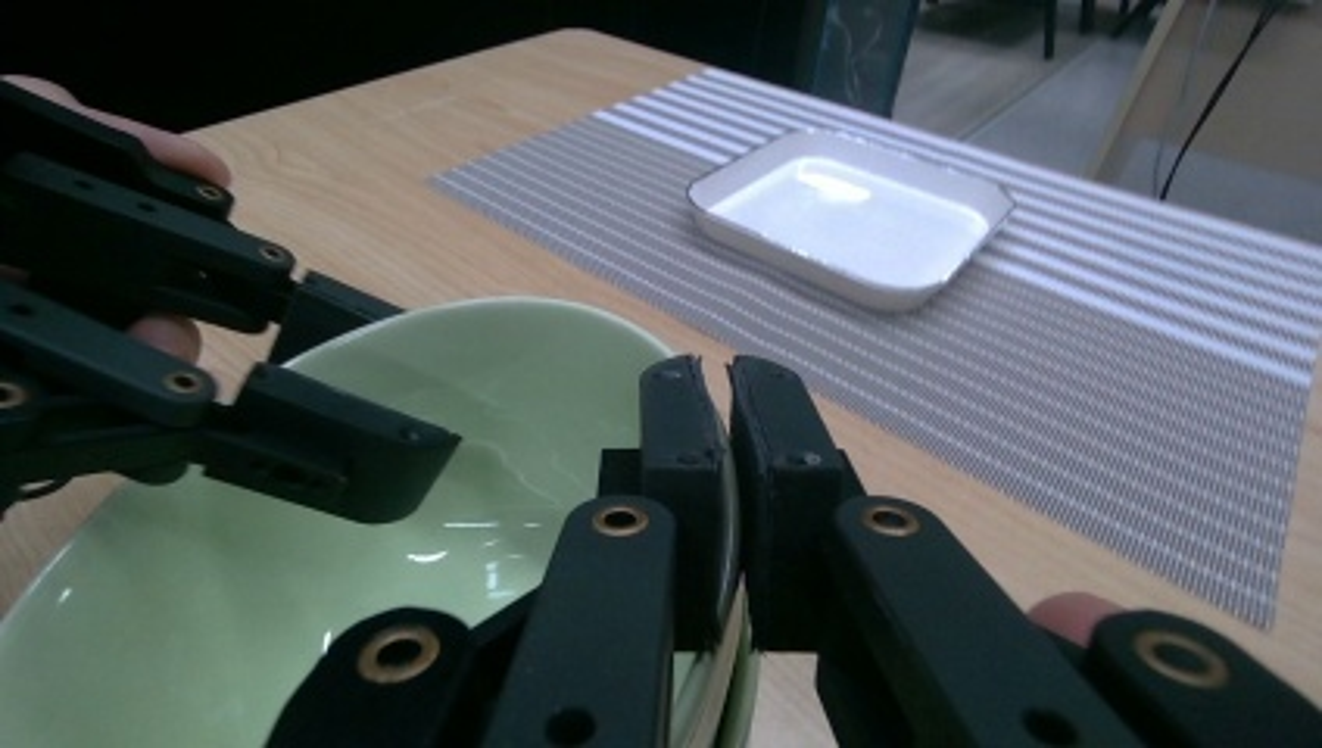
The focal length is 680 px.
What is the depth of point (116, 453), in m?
0.103
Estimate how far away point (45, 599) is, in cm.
10.4
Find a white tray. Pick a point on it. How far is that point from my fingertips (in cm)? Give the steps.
Where the fingertips would meet: pixel (713, 413), depth ≈ 11.2 cm
White tray: pixel (852, 213), depth ≈ 40.1 cm
Ahead = object depth − fingertip depth = 40.1 − 11.2 = 28.9 cm
Right of the fingertips ≈ 10.6 cm
Down from the fingertips ≈ -10.1 cm
Straight-line distance = √(ahead² + right² + down²) = √(28.9² + 10.6² + (-10.1)²) = 32.4 cm
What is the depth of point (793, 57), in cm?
147.6
